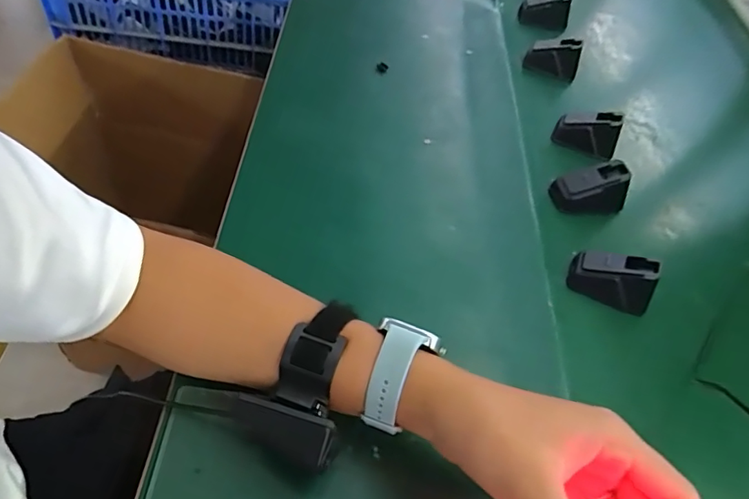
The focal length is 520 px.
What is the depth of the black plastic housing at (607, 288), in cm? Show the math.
Opposite edges: (568, 266), (655, 290)
True size ≈ 7.8 cm
Size in pixels = √((655 − 568)² + (290 − 266)²) = 90 px
Distance = focal length × true size ÷ size in pixels = 520 × 7.8 ÷ 90 = 45.1 cm
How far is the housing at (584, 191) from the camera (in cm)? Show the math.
Opposite edges: (549, 197), (631, 175)
True size ≈ 8.4 cm
Size in pixels = √((631 − 549)² + (197 − 175)²) = 85 px
Distance = focal length × true size ÷ size in pixels = 520 × 8.4 ÷ 85 = 51.4 cm
